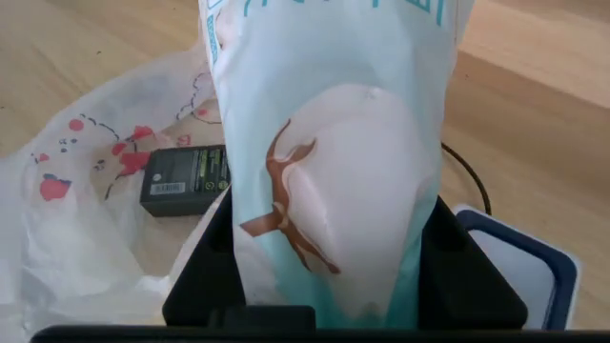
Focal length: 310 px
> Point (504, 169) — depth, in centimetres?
34.7 cm
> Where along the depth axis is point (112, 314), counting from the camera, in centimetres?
19.8 cm
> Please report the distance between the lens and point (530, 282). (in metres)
0.220 m
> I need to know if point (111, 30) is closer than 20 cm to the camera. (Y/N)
N
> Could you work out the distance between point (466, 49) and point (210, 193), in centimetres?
40.5 cm
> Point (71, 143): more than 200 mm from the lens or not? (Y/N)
Y
